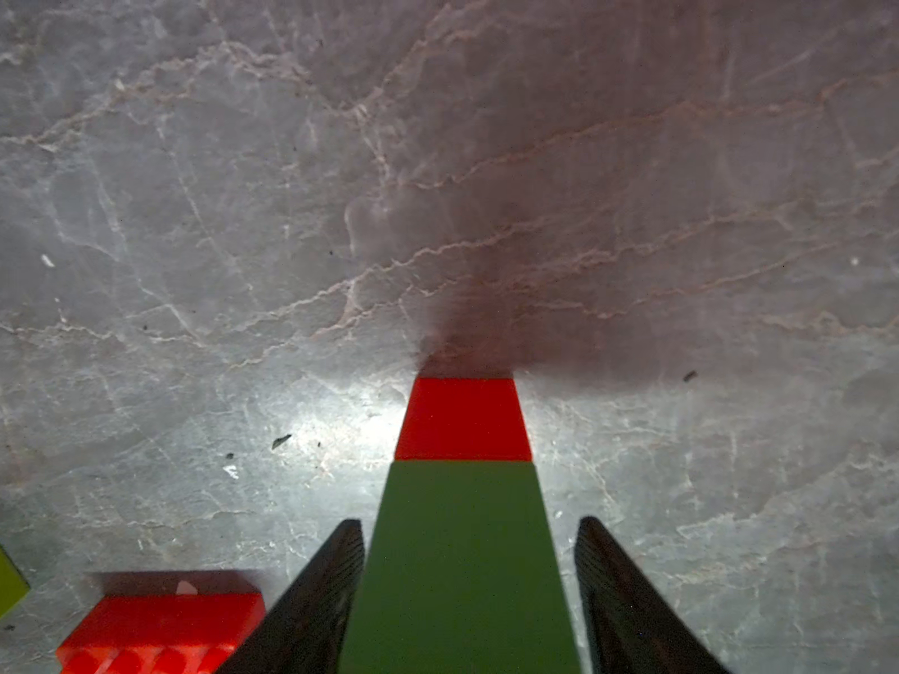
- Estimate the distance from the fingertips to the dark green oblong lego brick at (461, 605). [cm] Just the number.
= 3.5
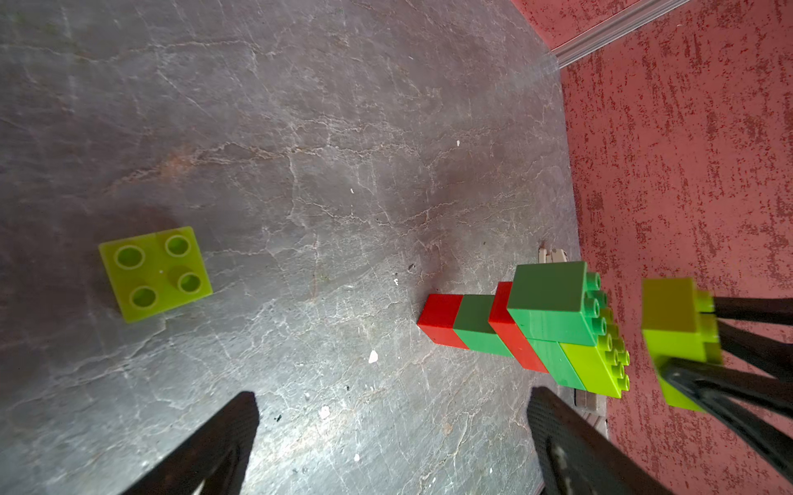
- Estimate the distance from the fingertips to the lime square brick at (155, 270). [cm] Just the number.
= 11.2
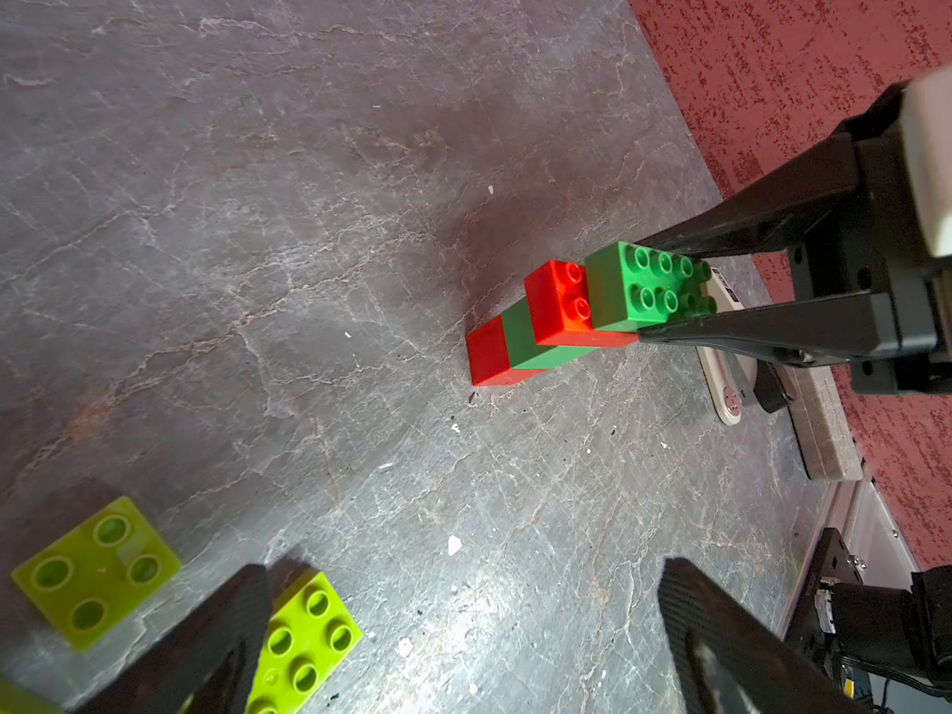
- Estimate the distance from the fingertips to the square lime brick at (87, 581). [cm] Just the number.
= 12.7
